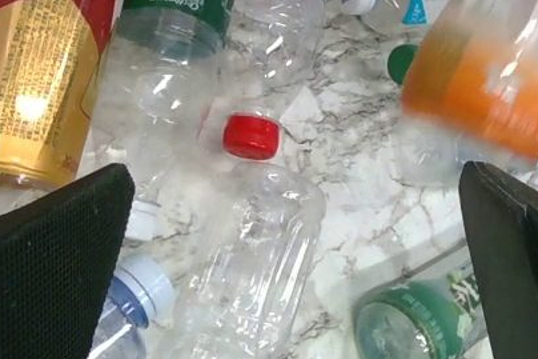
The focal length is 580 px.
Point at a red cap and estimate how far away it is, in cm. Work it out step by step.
Location: (252, 134)
Endpoints: (223, 132), (279, 141)
Size in the image = sqrt((279 - 223)**2 + (141 - 132)**2) = 57 px
Real size ~ 3.2 cm
Distance from the camera = focal length * real size / size in the image = 580 * 3.2 / 57 = 32.6 cm
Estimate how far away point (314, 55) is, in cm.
39.7
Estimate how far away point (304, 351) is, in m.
0.374
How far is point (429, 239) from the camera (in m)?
0.477
